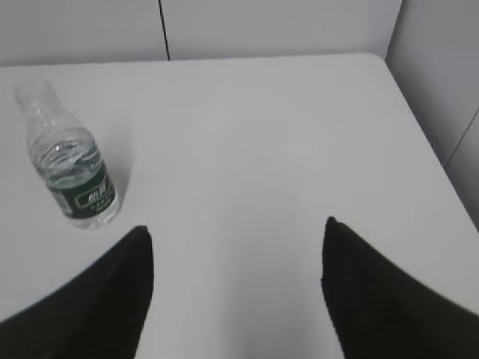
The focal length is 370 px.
The along-axis distance from the fingertips to the bottle seen at (x=63, y=152) works out to 222mm.
The lateral shift required before the jaws line up with the bottle seen at (x=63, y=152) is 157mm left.
